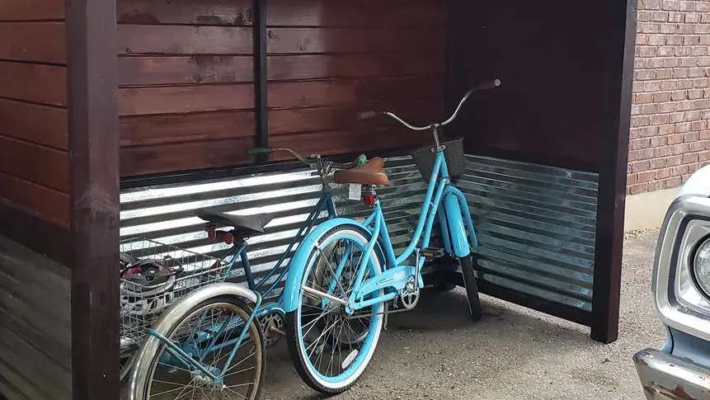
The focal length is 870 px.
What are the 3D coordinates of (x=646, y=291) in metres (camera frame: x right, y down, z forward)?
(1.87, 0.58, 5.66)

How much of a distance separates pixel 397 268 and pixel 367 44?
1.32 m

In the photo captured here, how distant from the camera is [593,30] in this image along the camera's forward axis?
181 inches

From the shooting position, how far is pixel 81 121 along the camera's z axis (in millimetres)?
2645

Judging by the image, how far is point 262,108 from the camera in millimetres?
4391

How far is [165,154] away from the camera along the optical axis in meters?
4.05

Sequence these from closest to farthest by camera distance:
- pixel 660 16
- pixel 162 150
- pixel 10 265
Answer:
pixel 10 265, pixel 162 150, pixel 660 16

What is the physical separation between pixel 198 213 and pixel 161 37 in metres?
0.87

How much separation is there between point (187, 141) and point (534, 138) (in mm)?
2001

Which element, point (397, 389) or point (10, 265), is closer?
point (10, 265)

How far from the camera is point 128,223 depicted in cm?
385

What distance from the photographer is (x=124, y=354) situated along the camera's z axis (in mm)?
3707

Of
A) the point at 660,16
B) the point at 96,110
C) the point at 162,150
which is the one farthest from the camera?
the point at 660,16

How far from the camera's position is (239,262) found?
3950mm

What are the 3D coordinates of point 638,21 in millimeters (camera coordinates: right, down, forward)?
(2202, -1384, 6812)

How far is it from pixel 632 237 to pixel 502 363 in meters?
3.03

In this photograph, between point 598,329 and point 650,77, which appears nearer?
point 598,329

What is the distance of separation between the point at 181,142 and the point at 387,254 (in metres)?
1.13

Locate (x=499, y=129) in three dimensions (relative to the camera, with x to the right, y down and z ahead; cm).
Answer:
(85, -42, 516)

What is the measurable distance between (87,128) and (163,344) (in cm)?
89

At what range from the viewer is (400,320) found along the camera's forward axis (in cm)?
497

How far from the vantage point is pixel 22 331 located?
3244 millimetres

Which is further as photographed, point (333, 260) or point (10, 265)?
point (333, 260)
